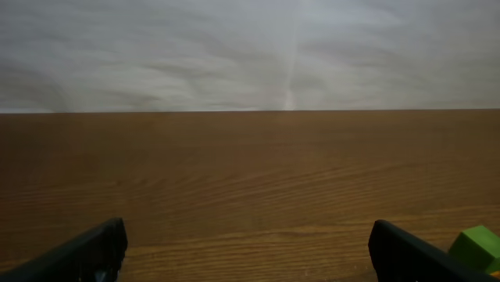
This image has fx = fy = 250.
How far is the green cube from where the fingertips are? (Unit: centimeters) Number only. 23.9
